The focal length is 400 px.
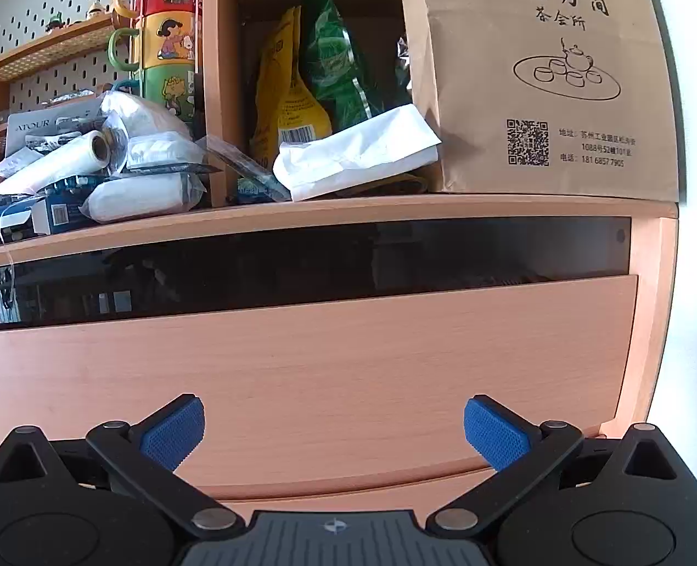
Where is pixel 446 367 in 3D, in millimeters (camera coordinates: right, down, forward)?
(76, 64, 306)

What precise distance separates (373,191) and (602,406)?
30.7 cm

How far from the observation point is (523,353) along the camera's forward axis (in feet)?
1.028

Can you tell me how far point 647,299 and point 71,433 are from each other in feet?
1.741

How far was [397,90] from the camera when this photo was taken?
1.451 ft

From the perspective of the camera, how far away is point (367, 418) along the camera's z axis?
1.011 ft

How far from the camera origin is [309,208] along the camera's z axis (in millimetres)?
241

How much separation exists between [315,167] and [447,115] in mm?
95

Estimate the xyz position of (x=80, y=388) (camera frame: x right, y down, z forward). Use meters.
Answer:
(-0.217, 0.084, 0.274)

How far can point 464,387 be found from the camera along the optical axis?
12.31 inches

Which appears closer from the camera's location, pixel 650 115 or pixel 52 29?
pixel 650 115

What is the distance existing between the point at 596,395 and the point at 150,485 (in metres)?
0.397

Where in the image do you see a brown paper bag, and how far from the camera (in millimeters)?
(536, 60), 236 millimeters

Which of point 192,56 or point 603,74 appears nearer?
point 603,74

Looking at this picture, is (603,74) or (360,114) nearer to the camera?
(603,74)

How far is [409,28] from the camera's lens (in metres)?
0.334

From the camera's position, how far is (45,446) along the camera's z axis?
0.066 meters

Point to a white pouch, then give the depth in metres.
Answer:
(360, 153), 0.243 metres

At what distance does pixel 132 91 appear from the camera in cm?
40.0
